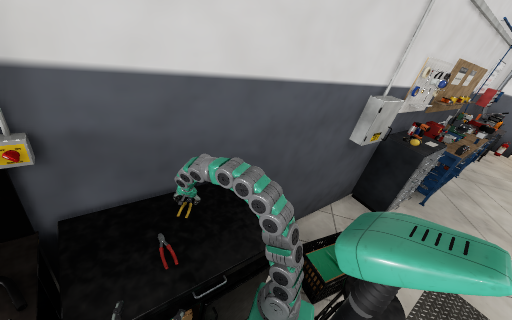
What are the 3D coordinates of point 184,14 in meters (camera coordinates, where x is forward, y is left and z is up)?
(0.837, 0.267, 0.544)

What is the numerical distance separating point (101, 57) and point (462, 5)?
3076 mm

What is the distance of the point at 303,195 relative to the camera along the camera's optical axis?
2354mm

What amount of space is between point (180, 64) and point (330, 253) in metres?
1.98

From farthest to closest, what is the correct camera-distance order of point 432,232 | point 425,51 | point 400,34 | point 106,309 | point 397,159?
1. point 397,159
2. point 425,51
3. point 400,34
4. point 106,309
5. point 432,232

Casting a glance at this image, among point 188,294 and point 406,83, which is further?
point 406,83

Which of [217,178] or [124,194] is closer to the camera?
[217,178]

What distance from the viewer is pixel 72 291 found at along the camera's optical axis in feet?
2.49

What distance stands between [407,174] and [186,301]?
2687 mm

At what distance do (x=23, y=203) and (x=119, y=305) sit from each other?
67.4 centimetres

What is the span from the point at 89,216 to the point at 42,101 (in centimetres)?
53.0

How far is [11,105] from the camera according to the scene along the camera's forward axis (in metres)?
0.70

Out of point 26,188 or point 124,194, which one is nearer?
point 26,188

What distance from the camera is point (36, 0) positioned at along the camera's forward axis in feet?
2.01

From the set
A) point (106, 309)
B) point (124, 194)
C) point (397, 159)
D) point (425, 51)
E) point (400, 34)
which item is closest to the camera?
point (106, 309)

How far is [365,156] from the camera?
9.267ft

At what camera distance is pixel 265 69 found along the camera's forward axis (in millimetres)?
1191

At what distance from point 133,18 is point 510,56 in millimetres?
7265

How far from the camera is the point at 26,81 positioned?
0.69 metres

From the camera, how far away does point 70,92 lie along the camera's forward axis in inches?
30.07

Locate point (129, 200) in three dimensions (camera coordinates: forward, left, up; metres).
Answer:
(1.134, 0.641, -0.205)

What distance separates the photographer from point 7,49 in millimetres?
630

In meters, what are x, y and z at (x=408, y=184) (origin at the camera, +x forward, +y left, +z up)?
(2.747, -1.873, -0.301)
